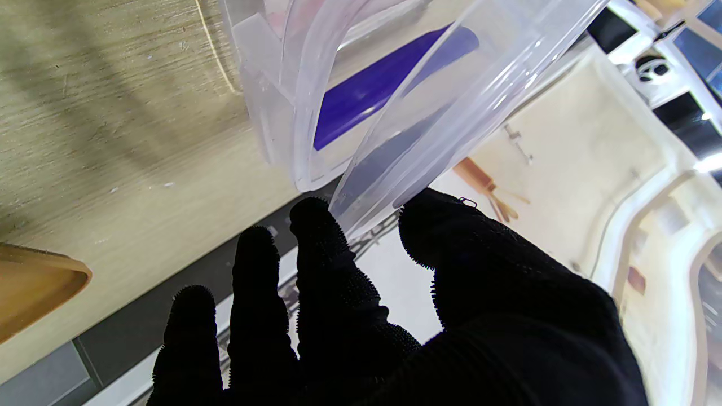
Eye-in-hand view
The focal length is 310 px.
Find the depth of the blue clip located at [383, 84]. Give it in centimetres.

21.2

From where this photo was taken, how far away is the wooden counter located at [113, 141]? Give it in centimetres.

14.5

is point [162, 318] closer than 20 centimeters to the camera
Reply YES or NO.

NO

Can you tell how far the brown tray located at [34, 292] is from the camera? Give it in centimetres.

20.2

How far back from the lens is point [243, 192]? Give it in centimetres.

31.6

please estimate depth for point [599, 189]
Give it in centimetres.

72.7

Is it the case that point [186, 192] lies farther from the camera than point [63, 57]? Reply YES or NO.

YES

